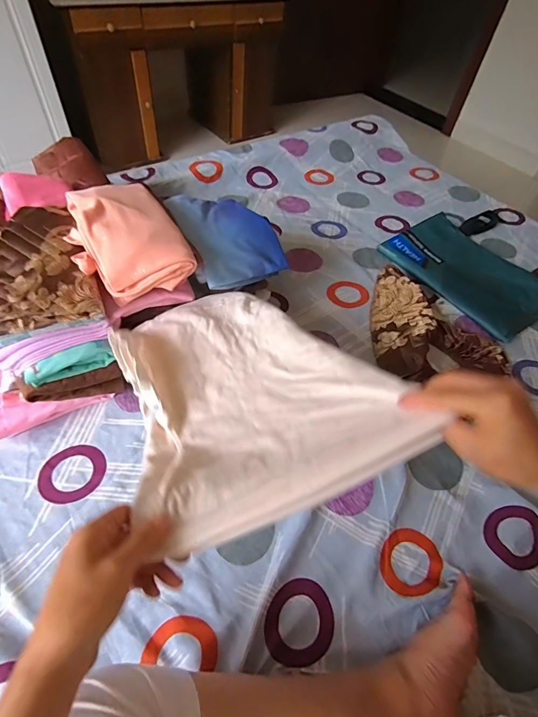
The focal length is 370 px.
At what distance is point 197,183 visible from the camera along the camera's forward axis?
103.7 cm

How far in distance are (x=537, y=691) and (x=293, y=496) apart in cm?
45.2

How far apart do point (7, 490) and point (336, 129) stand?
131.9 centimetres

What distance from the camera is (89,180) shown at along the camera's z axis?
2.532 ft

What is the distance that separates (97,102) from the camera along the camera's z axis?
4.975 feet

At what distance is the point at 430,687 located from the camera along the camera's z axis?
0.409 m

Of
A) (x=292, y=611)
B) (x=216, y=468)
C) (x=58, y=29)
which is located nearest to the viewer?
(x=216, y=468)

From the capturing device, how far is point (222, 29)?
157.2 cm

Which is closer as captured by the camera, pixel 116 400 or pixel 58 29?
pixel 116 400

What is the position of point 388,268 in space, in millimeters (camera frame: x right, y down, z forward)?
(263, -199, 818)

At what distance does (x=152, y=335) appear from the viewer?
59.4 cm

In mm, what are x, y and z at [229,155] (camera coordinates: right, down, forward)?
(-115, -588, 1073)

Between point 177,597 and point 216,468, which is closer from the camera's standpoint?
point 216,468

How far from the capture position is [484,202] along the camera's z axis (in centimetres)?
111.5

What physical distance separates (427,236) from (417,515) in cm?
68.5

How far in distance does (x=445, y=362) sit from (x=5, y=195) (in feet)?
2.913

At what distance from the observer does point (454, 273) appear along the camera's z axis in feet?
2.913

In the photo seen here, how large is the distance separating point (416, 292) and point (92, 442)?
682 millimetres

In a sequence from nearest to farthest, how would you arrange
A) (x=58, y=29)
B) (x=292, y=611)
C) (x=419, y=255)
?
1. (x=292, y=611)
2. (x=419, y=255)
3. (x=58, y=29)

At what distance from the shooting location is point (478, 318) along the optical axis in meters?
0.806

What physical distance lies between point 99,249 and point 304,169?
834 millimetres

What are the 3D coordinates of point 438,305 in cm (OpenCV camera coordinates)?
(38.6, -12.0, 84.4)
